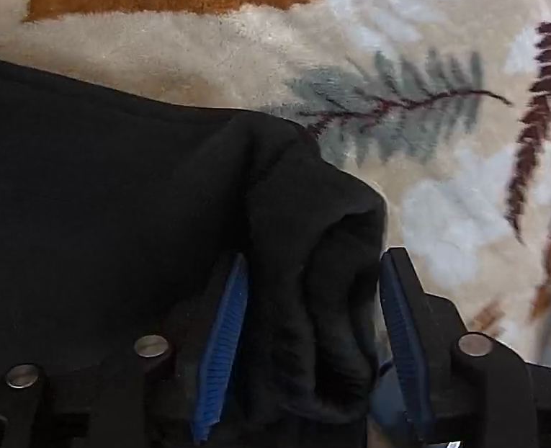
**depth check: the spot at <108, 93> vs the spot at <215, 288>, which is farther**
The spot at <108, 93>.

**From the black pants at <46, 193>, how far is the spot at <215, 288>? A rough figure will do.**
Approx. 7 cm.

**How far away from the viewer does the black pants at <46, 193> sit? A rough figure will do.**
Approx. 13 cm.

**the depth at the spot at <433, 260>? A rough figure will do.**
Approx. 25 cm.

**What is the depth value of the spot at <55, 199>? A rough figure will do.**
Approx. 14 cm.

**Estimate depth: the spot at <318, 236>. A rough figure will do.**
Approx. 13 cm.

